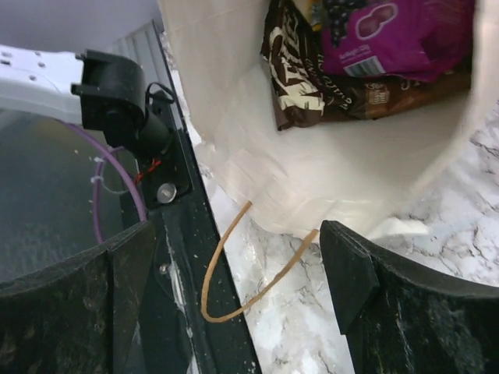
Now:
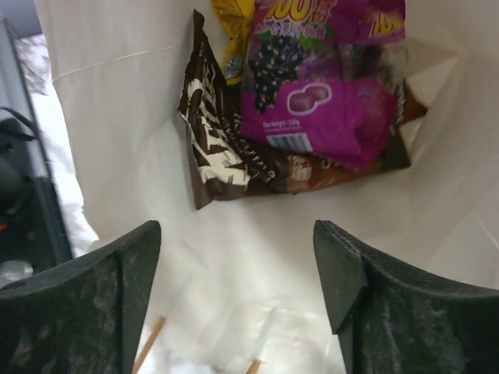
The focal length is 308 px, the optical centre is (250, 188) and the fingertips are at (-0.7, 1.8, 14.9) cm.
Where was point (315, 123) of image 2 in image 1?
[382, 43]
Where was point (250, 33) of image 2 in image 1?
out of view
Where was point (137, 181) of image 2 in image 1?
[231, 111]
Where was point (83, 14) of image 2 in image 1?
out of view
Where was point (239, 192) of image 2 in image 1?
[317, 117]
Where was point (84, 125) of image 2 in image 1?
[187, 69]
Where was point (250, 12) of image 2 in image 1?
out of view
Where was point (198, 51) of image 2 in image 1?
[277, 2]
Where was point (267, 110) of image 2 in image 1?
[341, 42]
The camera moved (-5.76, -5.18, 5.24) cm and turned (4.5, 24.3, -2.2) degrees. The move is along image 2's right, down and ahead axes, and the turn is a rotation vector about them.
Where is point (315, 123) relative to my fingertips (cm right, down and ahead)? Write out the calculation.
Same point in image 1: (382, 43)
Lens distortion: small
Corrected for the turn = (382, 43) rotated by (-4.5, -24.3, 2.2) degrees = (247, 84)
Shift in x = 247 - 315 = -68 px
Pixels from centre = 247 - 250 = -3 px
Depth = (focal length * move right - pixels from centre * move ahead) / shift = (308 * (-5.76) - (-3) * 5.24) / (-68) = (-1774.08 - (-15.72)) / (-68) = -1758.36 / (-68) = 25.9 cm
Right of the camera = (x - centre x) * depth / focal length = (315 - 250) * 25.9 / 308 = 5.5 cm
Down from the camera = (y - centre y) * depth / focal length = (123 - 188) * 25.9 / 308 = -5.5 cm
Offset = (right, down, depth) - fingertips = (5.5, -5.5, 25.9) - (-0.7, 1.8, 14.9) = (6.2, -7.3, 11.0) cm
Would closing now pinch that exact spot? no
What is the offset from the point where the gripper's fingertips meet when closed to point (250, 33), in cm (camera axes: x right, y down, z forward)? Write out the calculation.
Same point in image 1: out of view, so can't triangulate
Depth by eye ~ 29.7 cm
Right of the camera ~ 0.0 cm
Down from the camera ~ -15.1 cm
Offset = (right, down, depth) - fingertips = (0.0, -15.1, 29.7) - (-0.7, 1.8, 14.9) = (0.7, -16.9, 14.8) cm
Would closing now pinch that exact spot? no
